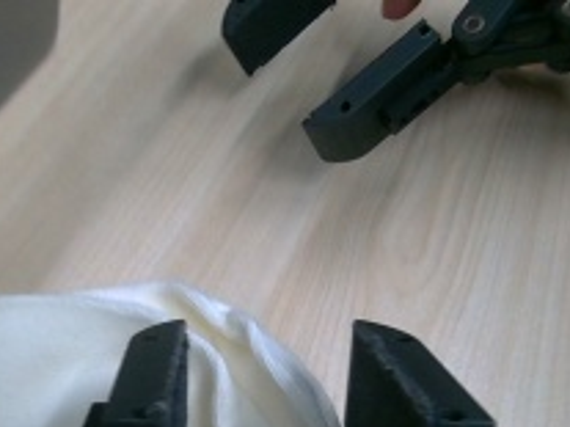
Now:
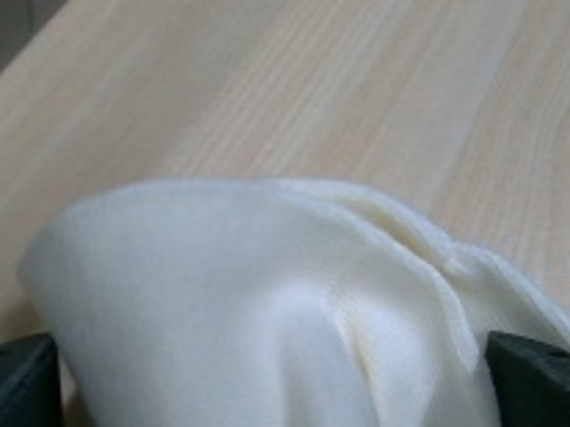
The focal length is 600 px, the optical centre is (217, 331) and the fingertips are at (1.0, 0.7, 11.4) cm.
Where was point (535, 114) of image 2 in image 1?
[354, 211]
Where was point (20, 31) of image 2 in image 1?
out of view
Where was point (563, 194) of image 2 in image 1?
[375, 270]
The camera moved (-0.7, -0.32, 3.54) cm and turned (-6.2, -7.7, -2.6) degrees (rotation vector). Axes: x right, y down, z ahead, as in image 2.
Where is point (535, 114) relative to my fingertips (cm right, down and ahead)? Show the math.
In image 1: (354, 211)
Lens distortion: small
Without the rotation = (354, 211) rotated by (6.2, 7.7, 2.6) degrees = (455, 144)
Disparity in x = 455 - 535 = -80 px
Pixels from centre = 455 - 217 = 238 px
Depth = (focal length * move right - pixels from centre * move ahead) / disparity = (600 * (-0.7) - 238 * 3.54) / (-80) = (-420 - 842.52) / (-80) = -1262.52 / (-80) = 15.8 cm
Right of the camera = (x - centre x) * depth / focal length = (535 - 217) * 15.8 / 600 = 8.4 cm
Down from the camera = (y - centre y) * depth / focal length = (114 - 331) * 15.8 / 600 = -5.7 cm
Offset = (right, down, depth) - fingertips = (8.4, -5.7, 15.8) - (1.0, 0.7, 11.4) = (7.4, -6.4, 4.4) cm
Between the fingers? no
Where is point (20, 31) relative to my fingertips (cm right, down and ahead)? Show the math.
In image 1: out of view, so can't triangulate
Depth ~ 13.5 cm
Right of the camera = (x - centre x) * depth / focal length = (20 - 217) * 13.5 / 600 = -4.4 cm
Down from the camera = (y - centre y) * depth / focal length = (31 - 331) * 13.5 / 600 = -6.8 cm
Offset = (right, down, depth) - fingertips = (-4.4, -6.8, 13.5) - (1.0, 0.7, 11.4) = (-5.4, -7.5, 2.1) cm
Between the fingers? no
